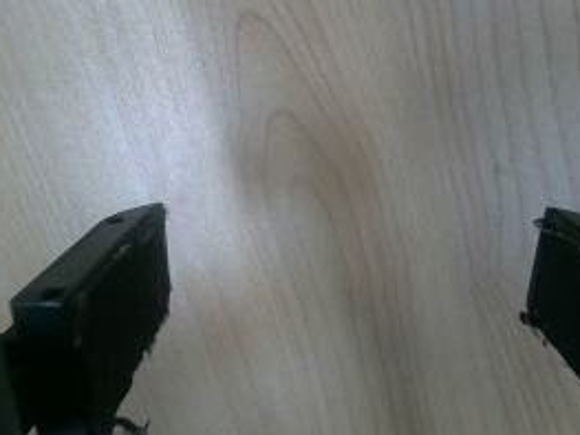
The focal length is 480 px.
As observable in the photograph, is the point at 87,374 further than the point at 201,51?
No

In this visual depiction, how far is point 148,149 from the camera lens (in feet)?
0.49

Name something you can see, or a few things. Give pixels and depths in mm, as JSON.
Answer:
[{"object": "bench", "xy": [329, 113], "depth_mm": 145}]

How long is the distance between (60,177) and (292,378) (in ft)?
0.33

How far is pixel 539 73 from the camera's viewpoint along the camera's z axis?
0.14 m

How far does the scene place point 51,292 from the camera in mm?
66

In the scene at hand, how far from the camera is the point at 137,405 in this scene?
0.17 metres

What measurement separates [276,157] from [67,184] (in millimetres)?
66

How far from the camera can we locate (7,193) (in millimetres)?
153

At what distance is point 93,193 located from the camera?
15.2cm

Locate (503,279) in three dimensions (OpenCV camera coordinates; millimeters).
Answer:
(70, 20, 156)

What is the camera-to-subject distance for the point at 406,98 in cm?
14.3

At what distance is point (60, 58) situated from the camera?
0.469ft

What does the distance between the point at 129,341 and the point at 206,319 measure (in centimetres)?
8.2

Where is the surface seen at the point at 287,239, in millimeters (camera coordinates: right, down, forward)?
(-1, 7, 154)

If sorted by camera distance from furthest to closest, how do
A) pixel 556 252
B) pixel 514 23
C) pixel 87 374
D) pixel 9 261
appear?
pixel 9 261
pixel 514 23
pixel 556 252
pixel 87 374

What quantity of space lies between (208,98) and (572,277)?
107 millimetres

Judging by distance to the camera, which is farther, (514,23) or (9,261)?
(9,261)
